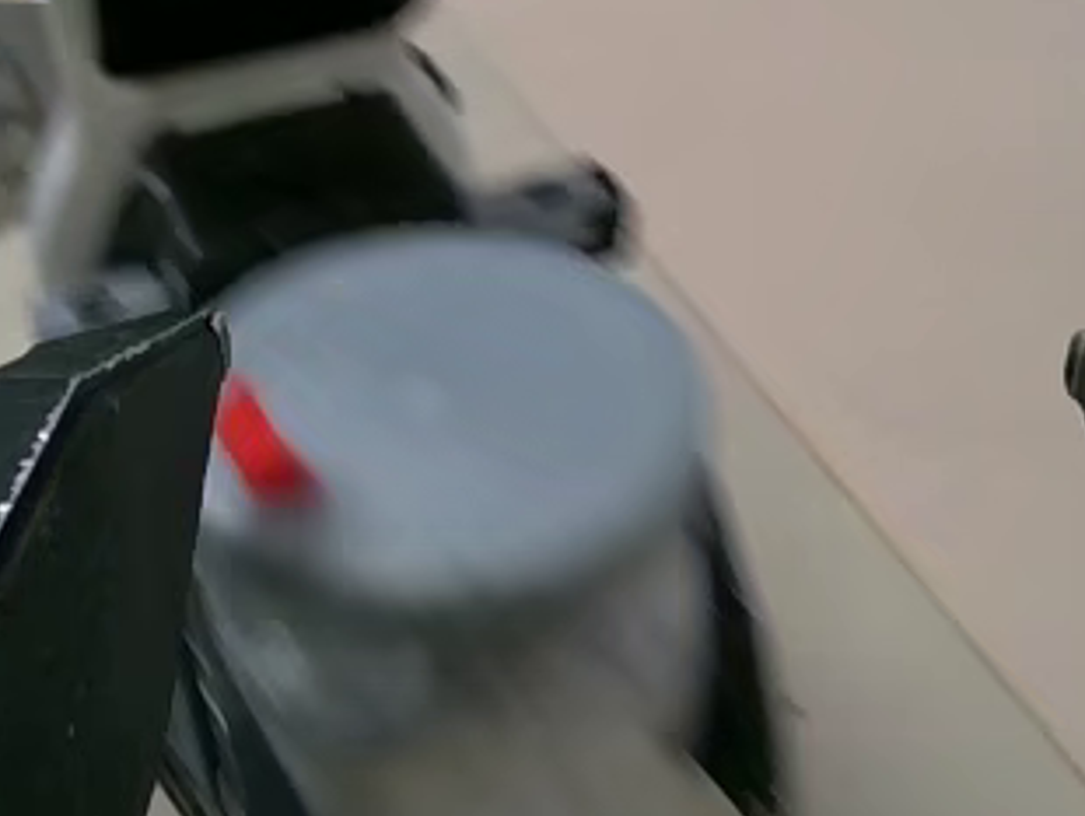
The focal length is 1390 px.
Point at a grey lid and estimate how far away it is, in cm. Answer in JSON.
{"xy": [491, 404], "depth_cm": 12.0}
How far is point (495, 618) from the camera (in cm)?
10.8
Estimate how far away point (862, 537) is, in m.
0.389
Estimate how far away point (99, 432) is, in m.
0.075
